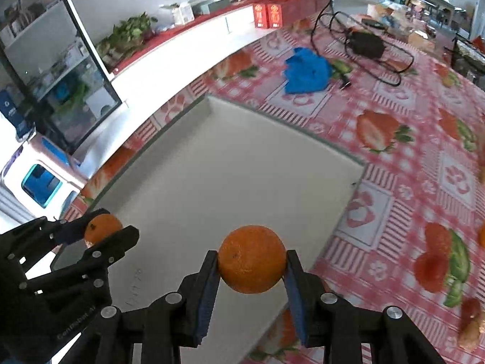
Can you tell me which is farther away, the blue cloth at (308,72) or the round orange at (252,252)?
The more distant is the blue cloth.

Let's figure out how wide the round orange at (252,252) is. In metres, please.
Close to 0.03 m.

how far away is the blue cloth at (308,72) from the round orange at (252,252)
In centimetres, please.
About 31 cm, straight-line.

